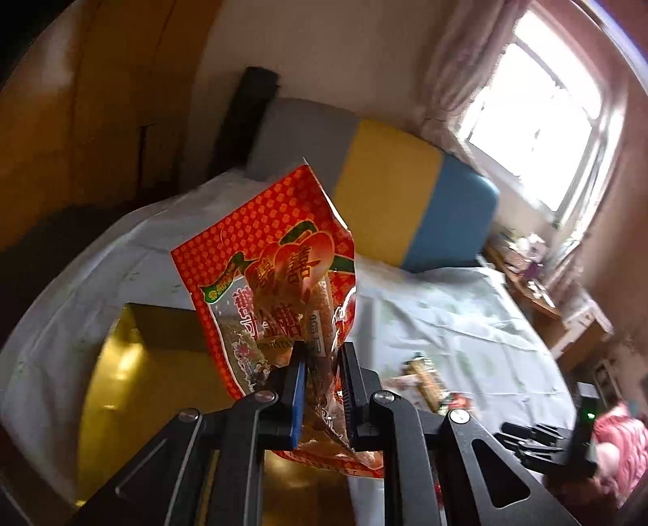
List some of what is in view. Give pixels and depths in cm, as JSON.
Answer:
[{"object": "red snack bag", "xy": [280, 291], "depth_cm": 11.2}]

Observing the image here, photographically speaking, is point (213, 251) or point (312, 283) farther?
point (213, 251)

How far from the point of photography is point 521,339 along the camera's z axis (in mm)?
612

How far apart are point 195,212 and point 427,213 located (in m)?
0.854

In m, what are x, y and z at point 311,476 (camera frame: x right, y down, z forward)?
(-0.012, 0.219, 0.219)

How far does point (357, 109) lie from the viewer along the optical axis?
0.952m

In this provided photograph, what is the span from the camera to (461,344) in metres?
0.485

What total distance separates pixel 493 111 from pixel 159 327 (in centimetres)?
166.0

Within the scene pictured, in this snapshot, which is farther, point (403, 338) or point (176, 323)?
point (403, 338)

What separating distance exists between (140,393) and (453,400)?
450 mm

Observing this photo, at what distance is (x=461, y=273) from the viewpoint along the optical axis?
38.07 inches

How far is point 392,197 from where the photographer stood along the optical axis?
91.7 centimetres

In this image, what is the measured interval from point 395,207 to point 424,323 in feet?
1.943

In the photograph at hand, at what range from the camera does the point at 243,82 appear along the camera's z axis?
2.552 feet

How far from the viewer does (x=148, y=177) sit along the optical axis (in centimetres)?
86.6

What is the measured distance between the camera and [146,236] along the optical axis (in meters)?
0.428

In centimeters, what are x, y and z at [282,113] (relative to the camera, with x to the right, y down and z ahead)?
(-15.7, -66.6, 80.7)

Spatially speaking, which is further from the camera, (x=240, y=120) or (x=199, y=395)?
(x=240, y=120)
